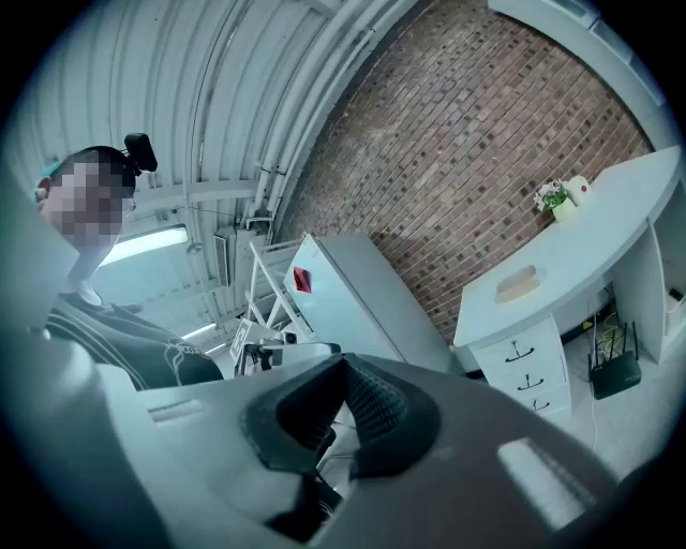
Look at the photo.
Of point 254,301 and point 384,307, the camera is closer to point 384,307.
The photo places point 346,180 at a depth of 4.0 ft.
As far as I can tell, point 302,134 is 3.7 ft from the camera.
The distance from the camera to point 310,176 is 4.8 ft.
